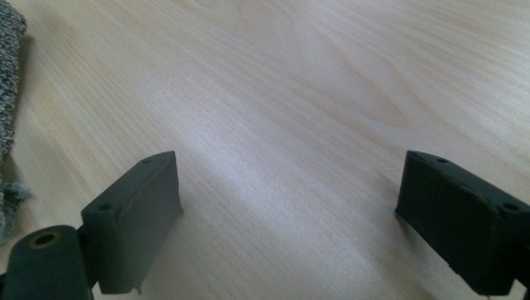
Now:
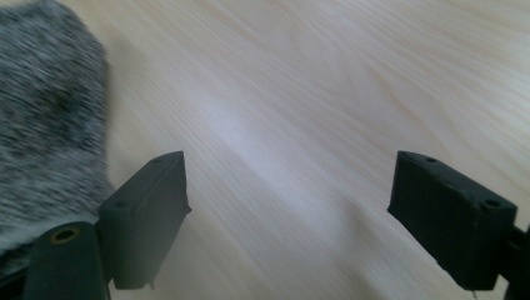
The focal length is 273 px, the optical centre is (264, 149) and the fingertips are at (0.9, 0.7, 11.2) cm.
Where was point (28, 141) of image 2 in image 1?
out of view
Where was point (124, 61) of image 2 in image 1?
[51, 36]
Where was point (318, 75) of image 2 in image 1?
[264, 44]
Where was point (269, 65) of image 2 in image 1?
[211, 36]
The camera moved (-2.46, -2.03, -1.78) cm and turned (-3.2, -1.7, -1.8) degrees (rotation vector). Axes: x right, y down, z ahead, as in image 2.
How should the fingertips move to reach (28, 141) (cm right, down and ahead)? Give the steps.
Match in image 1: out of view, so can't triangulate
Estimated depth ≈ 11.8 cm
Right of the camera ≈ -10.4 cm
Down from the camera ≈ -0.3 cm
From the fingertips = (right, down, depth) − fingertips = (-10.4, -0.3, 11.8) − (0.9, 0.7, 11.2) = (-11.3, -1.0, 0.6) cm
Would the fingertips close on that exact spot? no
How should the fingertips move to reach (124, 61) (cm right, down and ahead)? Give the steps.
Match in image 1: (51, 36)
Lens distortion: small
Corrected for the turn = (51, 36) rotated by (3.2, 1.7, 1.8) degrees = (62, 14)
Shift in x = 62 − 124 = -62 px
Pixels from centre = 62 − 264 = -202 px
Depth = (focal length × move right − pixels from centre × move ahead) ÷ shift = (273 × (-2.46) − (-202) × (-1.78)) ÷ (-62) = (-671.58 − 359.56) ÷ (-62) = -1031.14 ÷ (-62) = 16.6 cm
Right of the camera = (x − centre x) × depth ÷ focal length = (124 − 264) × 16.6 ÷ 273 = -8.5 cm
Down from the camera = (y − centre y) × depth ÷ focal length = (61 − 149) × 16.6 ÷ 273 = -5.4 cm
From the fingertips = (right, down, depth) − fingertips = (-8.5, -5.4, 16.6) − (0.9, 0.7, 11.2) = (-9.4, -6.1, 5.4) cm
Would the fingertips close on that exact spot? no
